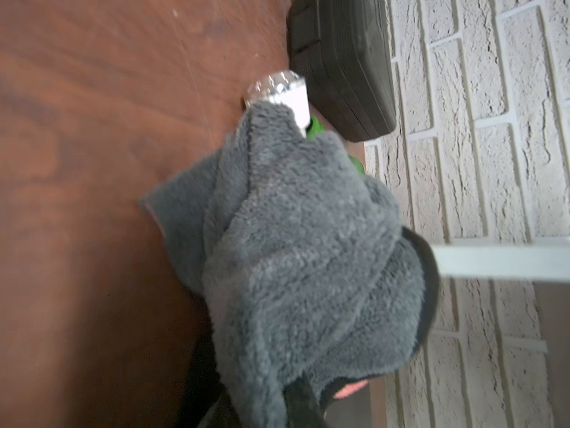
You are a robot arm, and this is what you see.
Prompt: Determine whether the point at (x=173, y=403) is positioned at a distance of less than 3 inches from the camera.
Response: No.

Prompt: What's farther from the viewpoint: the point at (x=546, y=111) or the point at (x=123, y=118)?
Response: Farther: the point at (x=546, y=111)

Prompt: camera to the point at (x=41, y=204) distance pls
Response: Close to 2.5 inches.

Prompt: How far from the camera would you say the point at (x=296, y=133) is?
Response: About 3.1 inches from the camera.

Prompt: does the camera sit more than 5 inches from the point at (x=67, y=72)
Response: No.

